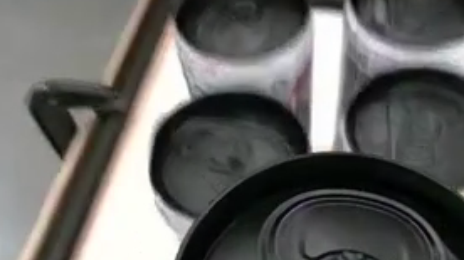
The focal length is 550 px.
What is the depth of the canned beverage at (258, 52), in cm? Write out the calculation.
Physical size ~ 5.1 cm
Edge pixels: (179, 52), (311, 52)
Size in the image = 311 - 179 = 132 px
Distance = focal length * physical size / size in the image = 550 * 5.1 / 132 = 21.2 cm
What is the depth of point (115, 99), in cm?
42.1
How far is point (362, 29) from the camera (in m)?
0.206
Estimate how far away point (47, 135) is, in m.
0.445
